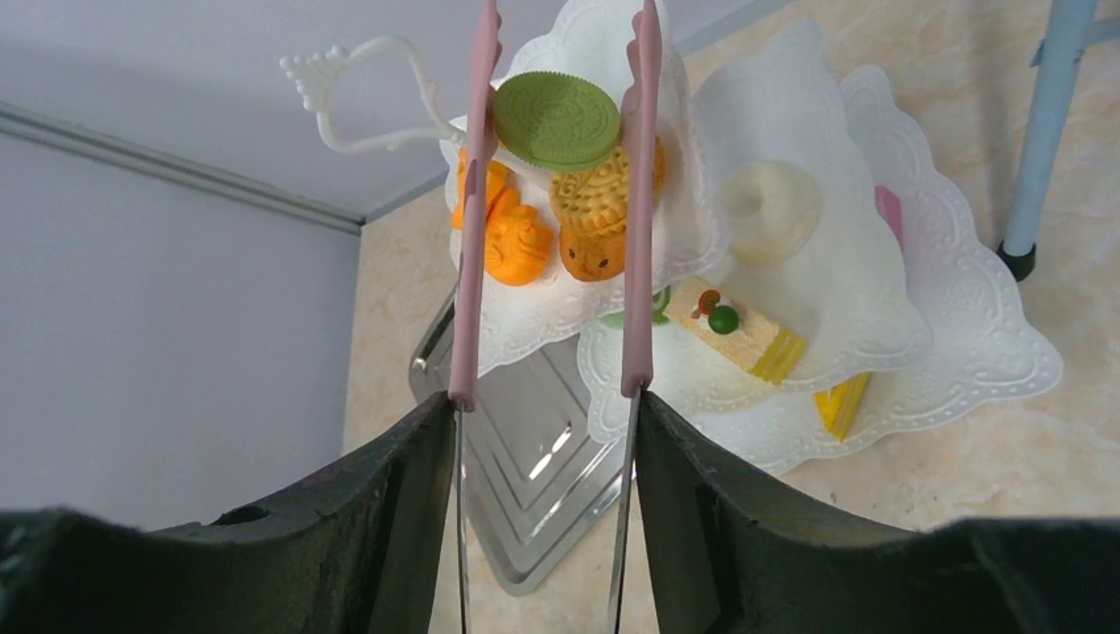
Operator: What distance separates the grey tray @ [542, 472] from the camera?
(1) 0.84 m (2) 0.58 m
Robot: (2)
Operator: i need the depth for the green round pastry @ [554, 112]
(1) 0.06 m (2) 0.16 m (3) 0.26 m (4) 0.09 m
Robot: (2)
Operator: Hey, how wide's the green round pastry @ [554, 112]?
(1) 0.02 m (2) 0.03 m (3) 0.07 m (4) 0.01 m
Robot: (2)
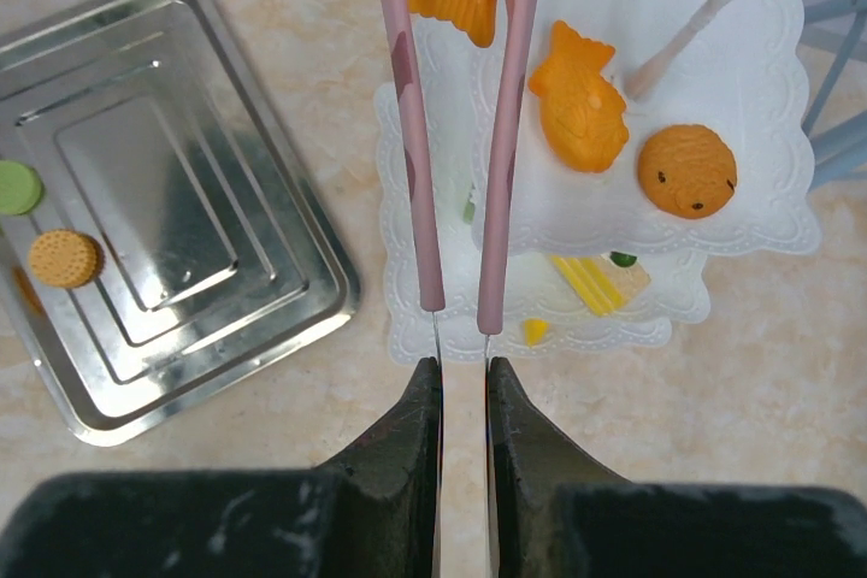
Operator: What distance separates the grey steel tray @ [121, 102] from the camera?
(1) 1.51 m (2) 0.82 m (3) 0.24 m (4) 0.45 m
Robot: (4)
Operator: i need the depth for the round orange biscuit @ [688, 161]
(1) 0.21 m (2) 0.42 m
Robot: (1)
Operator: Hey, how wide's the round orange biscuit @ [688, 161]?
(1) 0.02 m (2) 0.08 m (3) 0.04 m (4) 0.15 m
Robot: (3)
